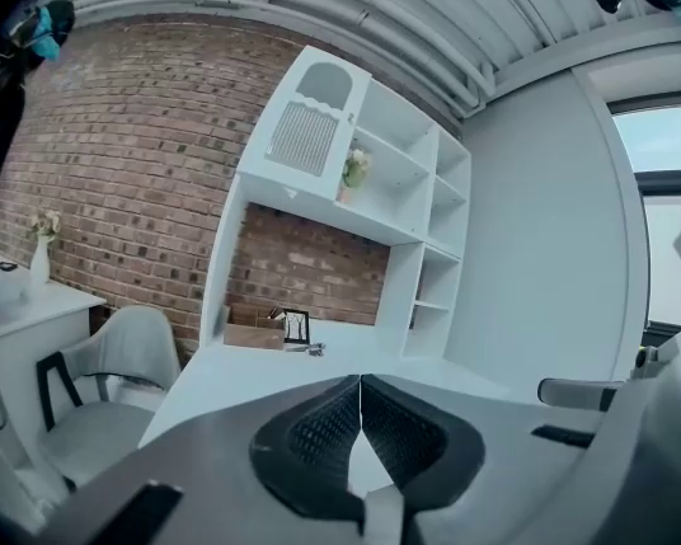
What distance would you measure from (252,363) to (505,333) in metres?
0.93

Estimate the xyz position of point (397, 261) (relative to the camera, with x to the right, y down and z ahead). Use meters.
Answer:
(0.270, -0.056, 0.894)

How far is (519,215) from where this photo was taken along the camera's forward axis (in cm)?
64.9

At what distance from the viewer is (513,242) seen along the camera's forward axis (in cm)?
65.0

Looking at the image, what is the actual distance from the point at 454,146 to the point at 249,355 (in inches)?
53.33

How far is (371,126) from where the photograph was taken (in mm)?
888

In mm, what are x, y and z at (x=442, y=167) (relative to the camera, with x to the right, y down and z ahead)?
(636, -680, 1041)

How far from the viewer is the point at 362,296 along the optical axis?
3.305 ft

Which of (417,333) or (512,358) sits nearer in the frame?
(512,358)

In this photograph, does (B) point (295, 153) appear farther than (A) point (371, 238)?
No

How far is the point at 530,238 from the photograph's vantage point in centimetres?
59.1

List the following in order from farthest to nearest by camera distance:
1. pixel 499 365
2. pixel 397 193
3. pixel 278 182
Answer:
pixel 397 193, pixel 499 365, pixel 278 182

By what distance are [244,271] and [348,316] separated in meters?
0.55

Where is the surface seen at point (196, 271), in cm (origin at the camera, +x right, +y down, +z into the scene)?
(-61.7, -1.1, 72.7)

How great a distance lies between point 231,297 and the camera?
2.559 ft

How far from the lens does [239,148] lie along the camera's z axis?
757mm

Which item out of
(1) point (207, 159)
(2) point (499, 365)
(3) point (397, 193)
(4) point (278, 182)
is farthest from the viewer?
(3) point (397, 193)

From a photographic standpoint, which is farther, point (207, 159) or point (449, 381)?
point (207, 159)

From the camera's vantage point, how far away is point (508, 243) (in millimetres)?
670

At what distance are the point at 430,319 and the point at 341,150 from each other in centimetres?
88.1

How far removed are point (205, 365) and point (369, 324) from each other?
2.649ft

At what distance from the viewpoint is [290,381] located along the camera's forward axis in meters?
0.44

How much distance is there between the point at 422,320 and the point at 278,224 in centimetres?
88.6
